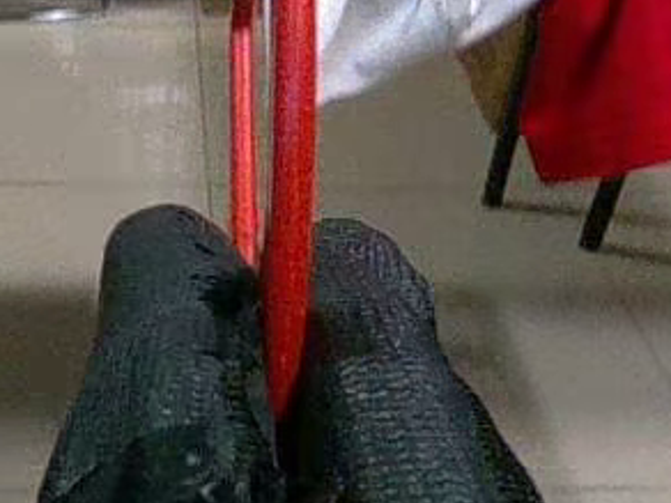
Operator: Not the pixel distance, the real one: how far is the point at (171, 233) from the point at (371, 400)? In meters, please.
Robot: Roughly 0.027m in a straight line.
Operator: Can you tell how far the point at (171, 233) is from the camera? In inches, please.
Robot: It's roughly 3.3in from the lens.
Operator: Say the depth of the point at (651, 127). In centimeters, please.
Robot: Estimated at 38.5cm.
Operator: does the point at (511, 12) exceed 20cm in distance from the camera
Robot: yes
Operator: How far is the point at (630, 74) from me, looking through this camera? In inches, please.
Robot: It's roughly 15.2in from the lens.
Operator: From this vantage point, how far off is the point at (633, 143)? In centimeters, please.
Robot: 38.8cm.
